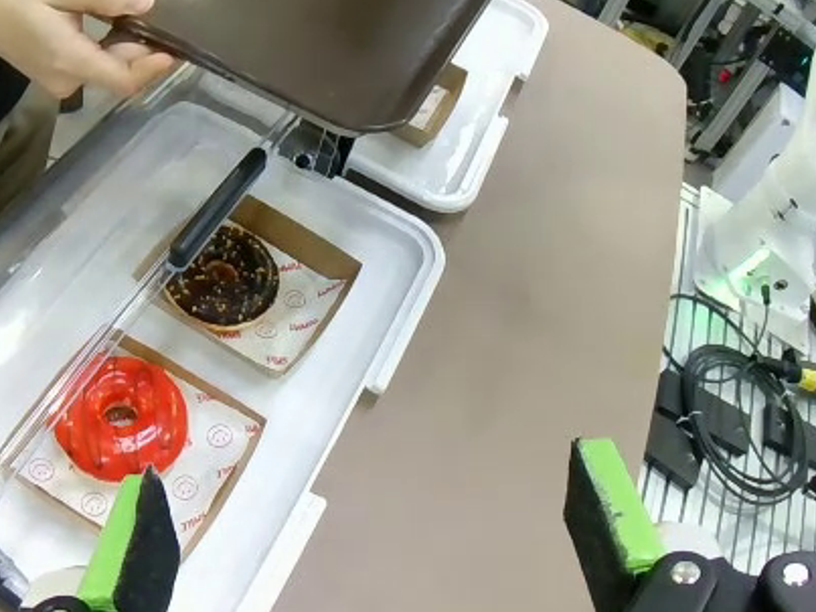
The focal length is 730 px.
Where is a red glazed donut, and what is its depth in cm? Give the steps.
Location: (122, 428)
Endpoints: (84, 385), (169, 465)
Span in pixels = √((169 − 84)² + (465 − 385)²) = 117 px
Physical span ≈ 8.0 cm
Distance = focal length × physical span ÷ span in pixels = 730 × 8.0 ÷ 117 = 49.9 cm
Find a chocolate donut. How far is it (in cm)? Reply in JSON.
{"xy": [229, 282], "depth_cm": 57.2}
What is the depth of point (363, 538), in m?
0.504
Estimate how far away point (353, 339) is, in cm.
58.8
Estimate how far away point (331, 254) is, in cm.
61.1
